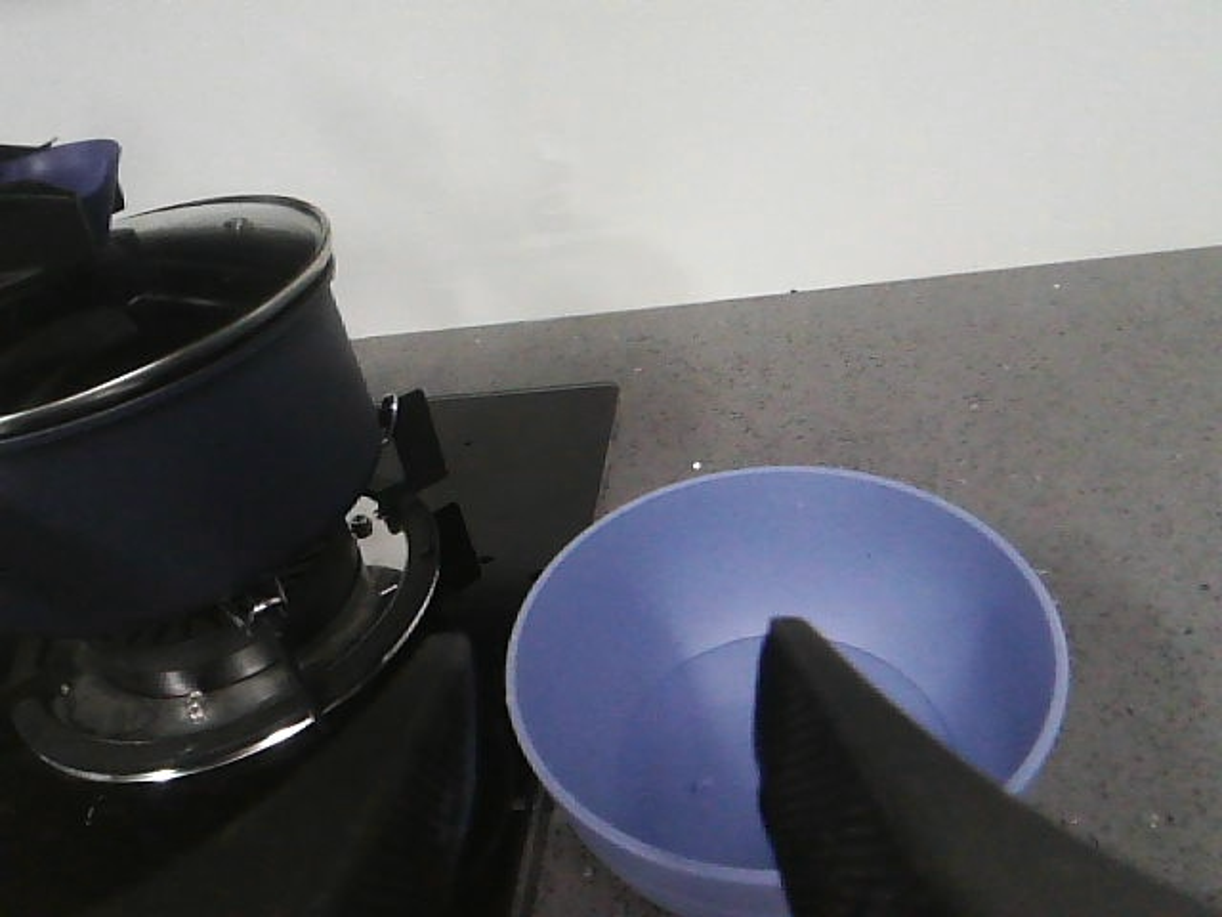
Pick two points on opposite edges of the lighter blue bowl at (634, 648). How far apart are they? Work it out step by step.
True size ~ 14.6 cm
Opposite edges: (549, 790), (1014, 550)
Size in pixels = sqrt((1014 - 549)**2 + (790 - 550)**2) = 523 px
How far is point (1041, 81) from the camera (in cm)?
53.5
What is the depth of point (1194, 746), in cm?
29.0
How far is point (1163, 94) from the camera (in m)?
0.537
